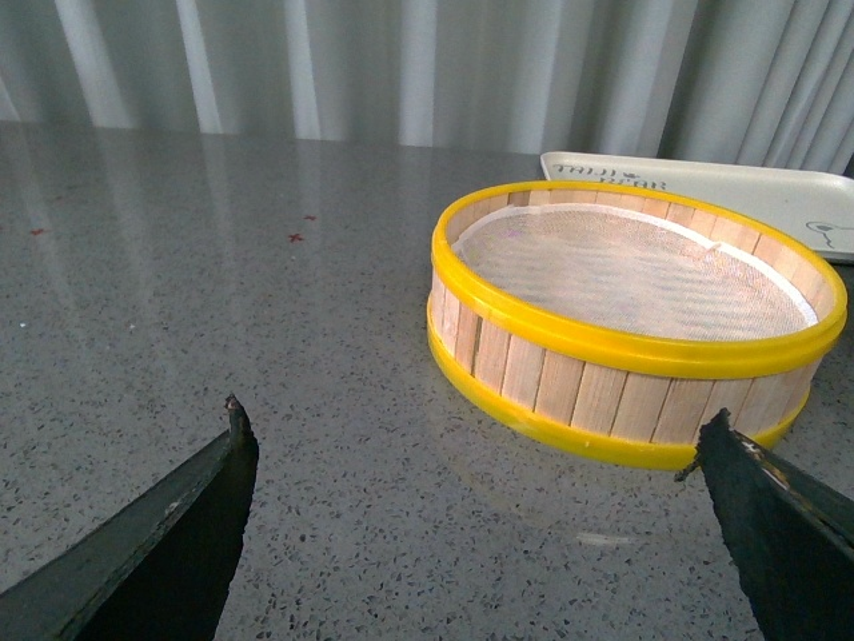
how much further does the gripper need to advance to be level with the round yellow-rimmed wooden-slat steamer basket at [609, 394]
[meters]
0.105 m.
Which way to the round yellow-rimmed wooden-slat steamer basket from the tool tip, left or right?
Right.
